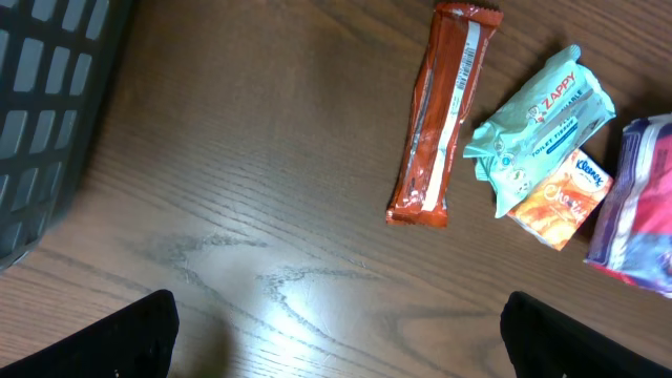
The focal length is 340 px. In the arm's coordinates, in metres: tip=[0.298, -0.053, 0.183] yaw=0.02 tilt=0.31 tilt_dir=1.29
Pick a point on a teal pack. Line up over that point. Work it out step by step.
Teal pack: at (559, 109)
Spot straight below the gripper: (315, 193)
Error right in the image ≈ 0.180 m
Error up in the image ≈ 0.070 m
Image right, in the arm's axes = (cos(yaw), sin(yaw)) = (cos(0.02), sin(0.02)) = (1.000, 0.020)
Image up, in the arm's axes = (-sin(yaw), cos(yaw)) = (-0.020, 1.000)
Move = error right * image right + error up * image up = 0.180 * (1.000, 0.020) + 0.070 * (-0.020, 1.000) = (0.179, 0.074) m
Target = tip + move = (0.298, -0.053) + (0.179, 0.074) = (0.477, 0.021) m
Distance to move = sqrt(0.179^2 + 0.074^2) = 0.194 m
Lined up already (within 0.02 m)? 0.194 >= 0.02, so no
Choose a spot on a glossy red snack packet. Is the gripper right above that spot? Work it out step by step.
Glossy red snack packet: at (465, 22)
Spot straight below the gripper: (315, 193)
Error right in the image ≈ 0.112 m
Error up in the image ≈ 0.134 m
Image right, in the arm's axes = (cos(yaw), sin(yaw)) = (cos(0.02), sin(0.02)) = (1.000, 0.020)
Image up, in the arm's axes = (-sin(yaw), cos(yaw)) = (-0.020, 1.000)
Move = error right * image right + error up * image up = 0.112 * (1.000, 0.020) + 0.134 * (-0.020, 1.000) = (0.109, 0.136) m
Target = tip + move = (0.298, -0.053) + (0.109, 0.136) = (0.407, 0.083) m
Distance to move = sqrt(0.109^2 + 0.136^2) = 0.174 m
Lined up (within 0.02 m)? 0.174 >= 0.02, so no
